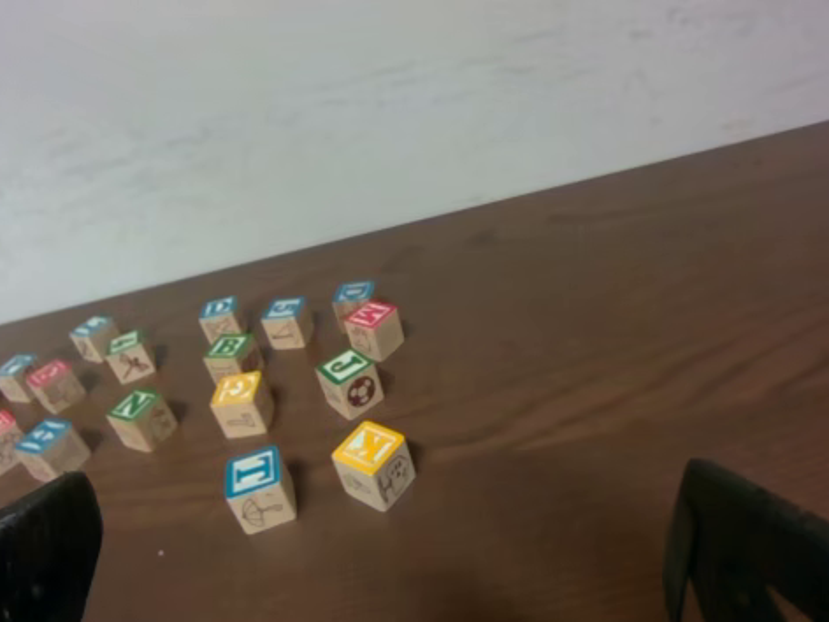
lateral offset of the blue-faced cube at (51, 448) from the gripper fingers (inches)? Use a full sentence.
I need to move sideways to line up with the blue-faced cube at (51, 448), and the move is 8.6 in to the left.
Tell me the gap between the fingertips and the block at (371, 457). Use inches. Use a full sentence.
The block at (371, 457) lies roughly 8.1 in from the fingertips.
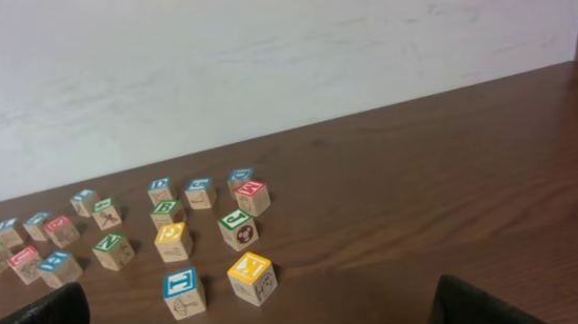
lateral offset of the blue-faced cube at (59, 268) from the gripper fingers (inches)? Use a full sentence.
I need to move sideways to line up with the blue-faced cube at (59, 268), and the move is 8.6 in to the left.
Tell me the gap between the fingertips and the block at (251, 274). Use inches. Use a full sentence.
The block at (251, 274) lies roughly 8.1 in from the fingertips.
